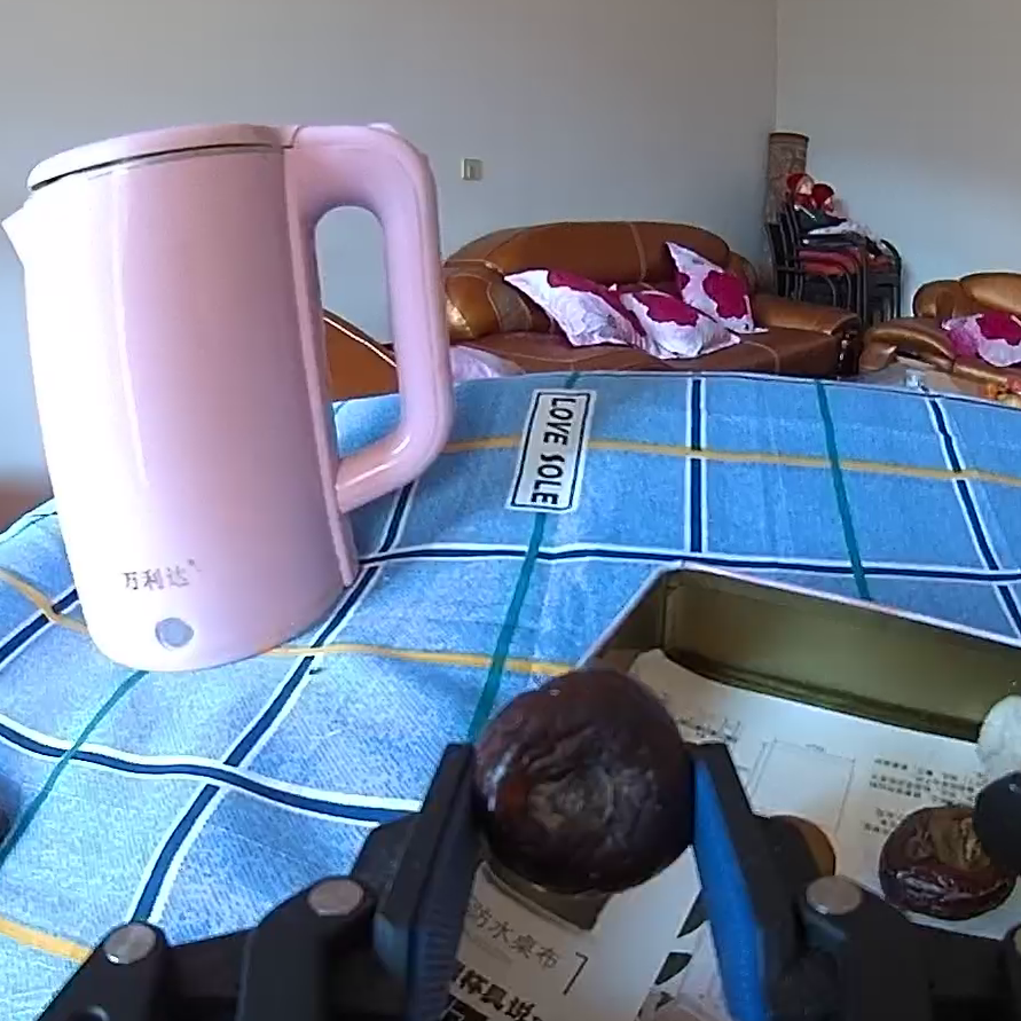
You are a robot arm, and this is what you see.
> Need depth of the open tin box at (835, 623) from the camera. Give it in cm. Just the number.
22.7
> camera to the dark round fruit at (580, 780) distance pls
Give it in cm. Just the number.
10.4
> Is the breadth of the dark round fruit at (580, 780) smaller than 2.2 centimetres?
No
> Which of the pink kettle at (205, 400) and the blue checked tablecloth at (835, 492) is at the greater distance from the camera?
blue checked tablecloth
